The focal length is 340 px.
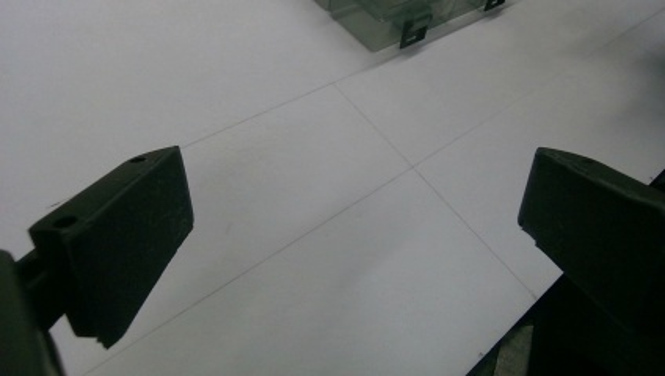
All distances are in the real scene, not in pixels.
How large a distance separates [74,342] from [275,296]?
0.301 ft

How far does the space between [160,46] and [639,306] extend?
0.995 feet

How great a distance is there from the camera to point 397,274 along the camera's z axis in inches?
7.48

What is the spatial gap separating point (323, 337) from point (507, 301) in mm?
106

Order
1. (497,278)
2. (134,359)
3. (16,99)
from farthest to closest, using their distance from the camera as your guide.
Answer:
(16,99)
(497,278)
(134,359)

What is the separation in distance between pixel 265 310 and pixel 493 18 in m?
0.344

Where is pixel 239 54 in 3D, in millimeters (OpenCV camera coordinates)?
(-72, -105, 267)

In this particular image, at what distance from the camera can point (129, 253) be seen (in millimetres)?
68

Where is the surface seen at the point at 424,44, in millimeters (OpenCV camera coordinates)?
(83, -127, 300)

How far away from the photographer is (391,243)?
7.86 inches

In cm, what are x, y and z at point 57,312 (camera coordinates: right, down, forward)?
(-4.7, 2.1, 5.7)

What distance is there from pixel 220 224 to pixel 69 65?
171 mm

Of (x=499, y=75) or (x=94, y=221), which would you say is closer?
(x=94, y=221)

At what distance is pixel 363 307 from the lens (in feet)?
0.585

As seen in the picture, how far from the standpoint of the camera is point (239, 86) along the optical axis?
249 millimetres

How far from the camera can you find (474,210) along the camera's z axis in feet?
0.718

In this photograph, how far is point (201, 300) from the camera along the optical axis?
170mm

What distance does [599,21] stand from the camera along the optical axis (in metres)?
0.357

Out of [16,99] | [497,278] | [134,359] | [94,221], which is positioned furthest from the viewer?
[16,99]

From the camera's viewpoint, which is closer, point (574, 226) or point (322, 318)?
point (574, 226)

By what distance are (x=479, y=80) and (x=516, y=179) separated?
0.321 feet

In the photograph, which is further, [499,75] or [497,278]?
[499,75]

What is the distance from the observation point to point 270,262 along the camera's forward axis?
0.605ft
